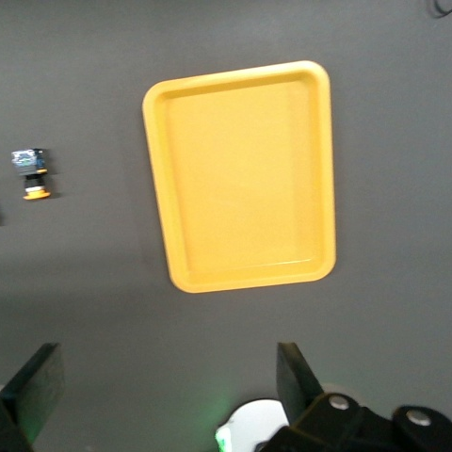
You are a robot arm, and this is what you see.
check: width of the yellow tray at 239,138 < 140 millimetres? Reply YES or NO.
NO

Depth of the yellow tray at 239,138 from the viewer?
Roughly 56.0 centimetres from the viewpoint.

